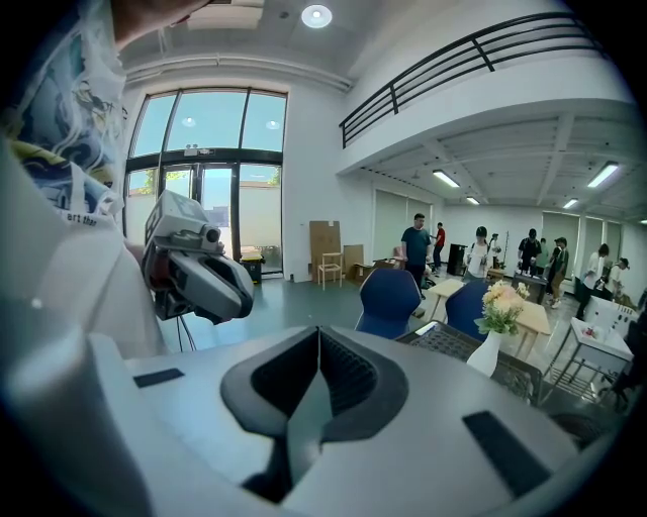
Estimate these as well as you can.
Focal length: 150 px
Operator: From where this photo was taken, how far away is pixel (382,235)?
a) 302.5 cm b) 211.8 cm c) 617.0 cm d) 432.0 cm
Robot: d
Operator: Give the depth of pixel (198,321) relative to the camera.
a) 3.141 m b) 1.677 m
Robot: b
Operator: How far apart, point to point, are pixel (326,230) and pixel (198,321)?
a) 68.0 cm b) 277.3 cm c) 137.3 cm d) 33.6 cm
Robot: b
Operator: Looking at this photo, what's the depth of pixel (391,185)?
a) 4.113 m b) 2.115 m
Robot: a
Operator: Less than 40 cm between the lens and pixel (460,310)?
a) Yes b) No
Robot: b
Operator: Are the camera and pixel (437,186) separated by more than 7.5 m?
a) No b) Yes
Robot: a
